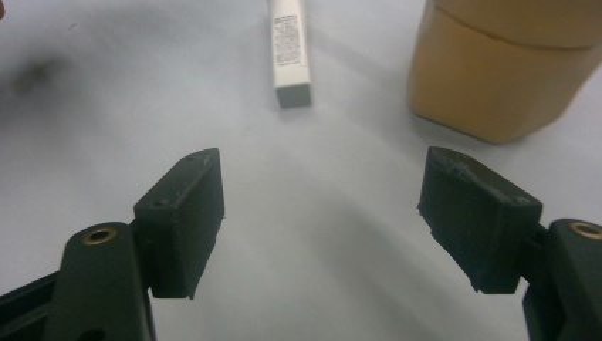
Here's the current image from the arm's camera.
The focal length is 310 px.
Operator: Between point 43,107 and point 288,67, what's the distance, in mm?
Robot: 161
Operator: is point 43,107 further away than 400 mm from cam
Reply YES or NO.
Robot: NO.
Operator: When you look at this photo, can you tell me which of the two, point 453,14 or point 33,27, is positioned farther away from the camera that took it?
Robot: point 33,27
Operator: How far is point 487,36 from me, looking through this camera, in mm?
Robot: 102
Operator: how far away is point 509,125 from the camera in this shot
(Unit: mm)
Robot: 130
Operator: What's the depth to point 269,230, in mm?
Robot: 138
Operator: At what distance from the camera does point 288,67 appear, in mm?
Robot: 160
Operator: Could you tell me how far apart point 487,36 and point 509,125 really are, in mm?
Robot: 46
